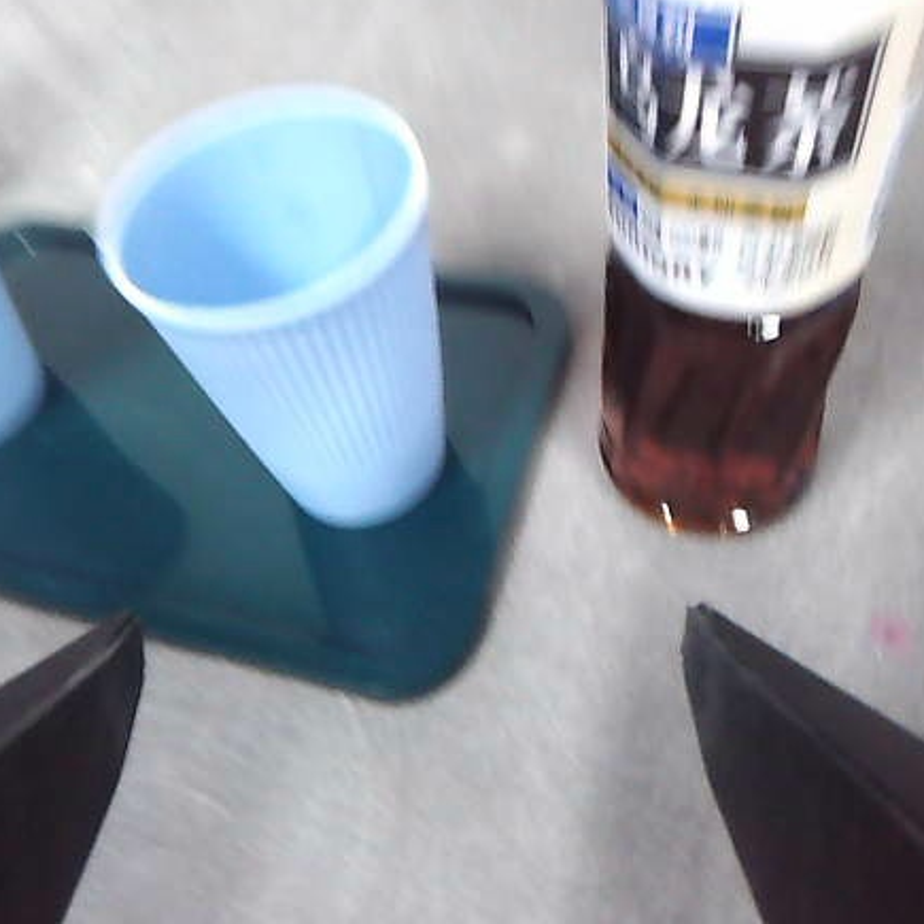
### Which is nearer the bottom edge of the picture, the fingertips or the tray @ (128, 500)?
The fingertips.

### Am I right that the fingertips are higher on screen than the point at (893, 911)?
Yes.

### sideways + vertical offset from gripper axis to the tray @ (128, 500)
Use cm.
Left: 9.6 centimeters; down: 7.2 centimeters.

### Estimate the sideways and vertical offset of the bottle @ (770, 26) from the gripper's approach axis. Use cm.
Right: 5.6 centimeters; up: 7.4 centimeters.

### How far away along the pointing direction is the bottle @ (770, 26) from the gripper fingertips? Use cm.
6.0 centimeters.

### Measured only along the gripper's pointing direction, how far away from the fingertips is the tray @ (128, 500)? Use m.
0.185 meters.

